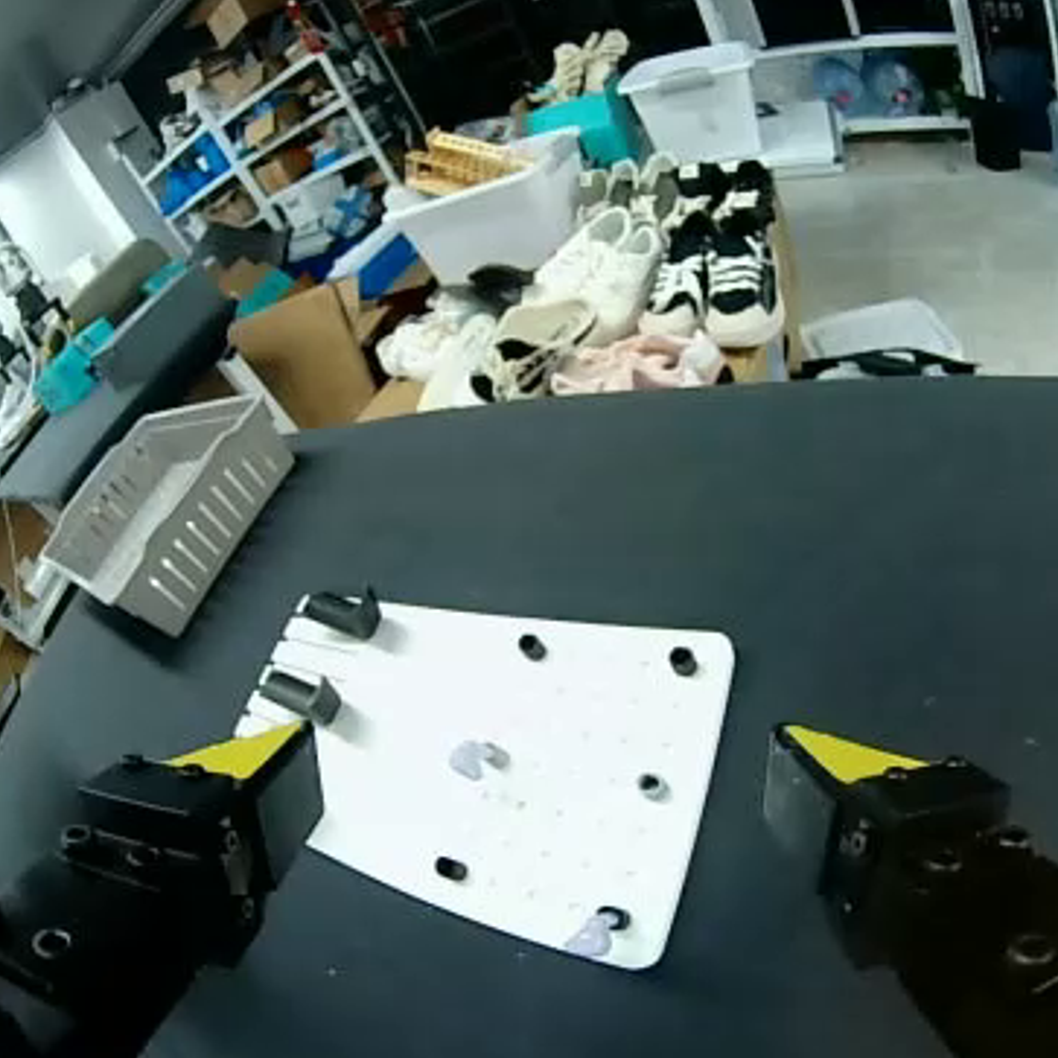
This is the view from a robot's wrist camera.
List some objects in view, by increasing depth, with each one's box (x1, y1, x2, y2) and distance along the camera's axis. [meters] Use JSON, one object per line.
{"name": "white pegboard", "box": [271, 603, 734, 971], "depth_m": 0.271}
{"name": "white plastic basket", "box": [41, 396, 294, 635], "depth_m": 0.659}
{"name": "black and white sneaker", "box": [705, 224, 784, 350], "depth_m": 0.783}
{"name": "white shoe", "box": [469, 300, 595, 402], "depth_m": 0.819}
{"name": "black and white sneaker", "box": [638, 210, 714, 338], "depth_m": 0.848}
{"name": "white shoe", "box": [580, 224, 662, 347], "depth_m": 0.922}
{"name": "white shoe", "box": [525, 207, 632, 303], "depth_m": 0.958}
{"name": "cardboard box", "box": [358, 379, 426, 423], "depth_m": 1.080}
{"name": "white plastic bin", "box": [618, 44, 761, 160], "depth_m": 1.083}
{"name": "white plastic bin", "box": [385, 128, 580, 286], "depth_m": 1.146}
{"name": "cardboard box", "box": [230, 286, 376, 428], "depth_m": 1.594}
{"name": "cardboard box", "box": [242, 96, 309, 149], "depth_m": 2.933}
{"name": "cardboard box", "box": [254, 146, 315, 192], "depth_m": 3.246}

